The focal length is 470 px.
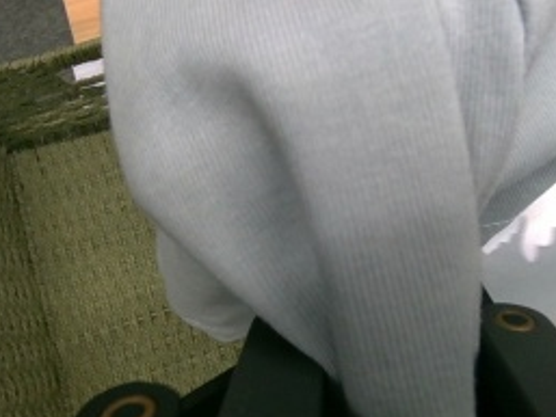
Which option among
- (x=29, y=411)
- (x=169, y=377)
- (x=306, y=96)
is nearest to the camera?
(x=306, y=96)

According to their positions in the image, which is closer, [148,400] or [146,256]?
[148,400]

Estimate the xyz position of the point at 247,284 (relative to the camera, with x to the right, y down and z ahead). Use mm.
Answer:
(-4, 11, 71)

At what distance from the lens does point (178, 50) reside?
0.07 metres

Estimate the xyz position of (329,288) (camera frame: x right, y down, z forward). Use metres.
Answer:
(0.007, 0.011, 0.064)

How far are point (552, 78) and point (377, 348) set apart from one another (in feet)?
0.17

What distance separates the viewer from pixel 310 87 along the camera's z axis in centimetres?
5.9

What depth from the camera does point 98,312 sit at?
41.7 cm

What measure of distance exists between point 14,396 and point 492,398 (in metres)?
0.37

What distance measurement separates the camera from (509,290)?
0.40 meters

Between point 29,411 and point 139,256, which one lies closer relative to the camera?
point 29,411

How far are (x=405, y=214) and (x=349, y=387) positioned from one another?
0.088ft

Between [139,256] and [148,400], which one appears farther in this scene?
[139,256]

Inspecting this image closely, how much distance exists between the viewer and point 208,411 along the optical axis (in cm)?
7.4

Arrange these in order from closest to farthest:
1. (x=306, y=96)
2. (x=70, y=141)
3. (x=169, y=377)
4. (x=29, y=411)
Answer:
(x=306, y=96)
(x=29, y=411)
(x=169, y=377)
(x=70, y=141)

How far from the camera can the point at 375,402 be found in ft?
0.21

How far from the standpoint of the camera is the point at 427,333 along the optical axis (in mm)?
60

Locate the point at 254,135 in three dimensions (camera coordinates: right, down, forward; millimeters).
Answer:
(-3, -10, 67)

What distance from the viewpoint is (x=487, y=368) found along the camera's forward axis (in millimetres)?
70

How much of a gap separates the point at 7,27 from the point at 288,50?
1372 millimetres

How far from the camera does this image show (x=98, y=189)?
43.2 centimetres

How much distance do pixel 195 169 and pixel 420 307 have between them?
1.45 inches

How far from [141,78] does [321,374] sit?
51mm
